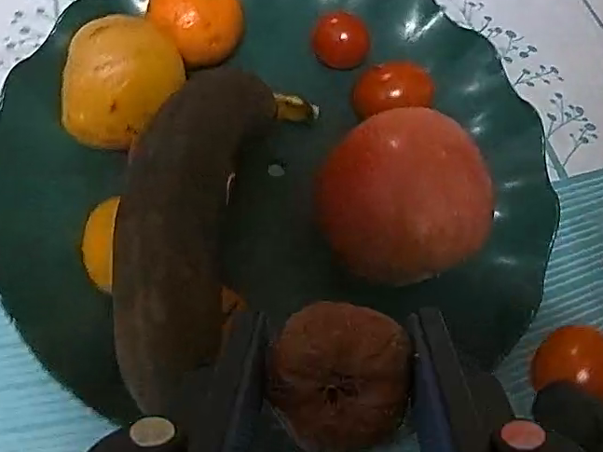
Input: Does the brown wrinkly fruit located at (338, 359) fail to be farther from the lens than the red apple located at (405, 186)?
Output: yes
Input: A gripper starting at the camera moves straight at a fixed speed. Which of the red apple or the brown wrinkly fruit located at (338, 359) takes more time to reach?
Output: the red apple
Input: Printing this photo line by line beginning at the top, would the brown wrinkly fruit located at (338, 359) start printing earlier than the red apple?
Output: no
